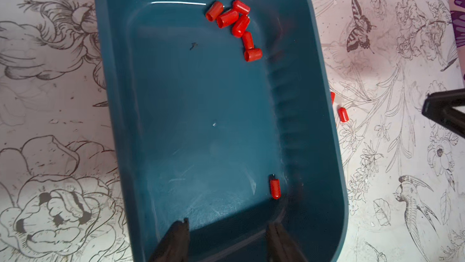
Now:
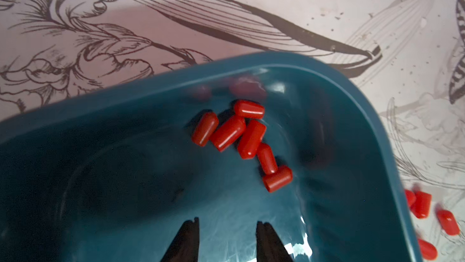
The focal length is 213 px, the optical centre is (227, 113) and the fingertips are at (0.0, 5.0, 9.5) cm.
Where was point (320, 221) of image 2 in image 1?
[277, 83]
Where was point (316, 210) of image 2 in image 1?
[274, 76]
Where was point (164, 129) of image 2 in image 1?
[190, 4]
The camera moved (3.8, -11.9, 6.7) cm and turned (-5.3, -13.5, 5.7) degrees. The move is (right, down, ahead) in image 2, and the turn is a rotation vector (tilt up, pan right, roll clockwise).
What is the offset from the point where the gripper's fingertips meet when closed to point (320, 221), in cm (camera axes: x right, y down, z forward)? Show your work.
In image 1: (277, 83)
Lens distortion: small
With the camera's turn undone = (277, 83) rotated by (5.3, 13.5, -5.7) degrees = (331, 51)
Parallax in y = 51 - 221 = -170 px
Pixels from centre = 51 - 113 = -62 px
Depth = (focal length * move down - pixels from centre * move ahead) / parallax = (213 * (-11.9) - (-62) * 6.7) / (-170) = (-2534.7 - (-415.4)) / (-170) = -2119.3 / (-170) = 12.5 cm
Right of the camera: about 5.5 cm
Down from the camera: about 5.9 cm
Offset = (right, down, depth) - fingertips = (5.5, 5.9, 12.5) - (0.0, 5.0, 9.5) = (5.5, 0.9, 3.0) cm
Between the fingers? no
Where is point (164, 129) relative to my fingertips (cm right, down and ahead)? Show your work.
In image 1: (190, 4)
Lens distortion: small, but non-square pixels can throw off triangulation
Estimated depth: about 12.4 cm
Right of the camera = (x - centre x) * depth / focal length = (164 - 227) * 12.4 / 213 = -3.7 cm
Down from the camera = (y - centre y) * depth / focal length = (129 - 113) * 12.4 / 213 = 0.9 cm
Offset = (right, down, depth) - fingertips = (-3.7, 0.9, 12.4) - (0.0, 5.0, 9.5) = (-3.7, -4.1, 2.9) cm
Between the fingers? no
